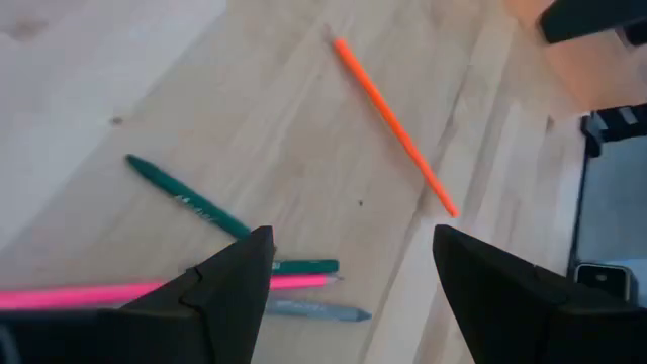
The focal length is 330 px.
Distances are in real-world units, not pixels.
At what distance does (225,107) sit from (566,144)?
1.374 feet

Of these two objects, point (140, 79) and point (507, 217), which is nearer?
point (140, 79)

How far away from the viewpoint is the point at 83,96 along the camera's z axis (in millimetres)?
151

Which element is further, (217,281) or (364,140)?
(364,140)

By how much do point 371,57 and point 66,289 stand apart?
9.13 inches

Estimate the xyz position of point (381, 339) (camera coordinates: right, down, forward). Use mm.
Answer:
(37, 104, 219)

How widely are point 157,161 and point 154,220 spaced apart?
0.098ft

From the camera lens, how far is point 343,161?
0.730ft

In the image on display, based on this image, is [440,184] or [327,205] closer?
[327,205]

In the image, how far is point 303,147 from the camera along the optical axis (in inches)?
8.20

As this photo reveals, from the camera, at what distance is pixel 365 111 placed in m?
0.239

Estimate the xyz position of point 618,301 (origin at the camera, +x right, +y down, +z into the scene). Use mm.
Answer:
(55, 22, 61)

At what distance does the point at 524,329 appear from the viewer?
0.217 ft

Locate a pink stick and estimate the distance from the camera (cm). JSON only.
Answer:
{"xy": [91, 296], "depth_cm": 14.0}

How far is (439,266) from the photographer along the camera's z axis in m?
0.103

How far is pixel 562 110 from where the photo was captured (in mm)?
409

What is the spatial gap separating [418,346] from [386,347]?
0.030 metres

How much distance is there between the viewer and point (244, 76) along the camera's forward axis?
0.194 meters
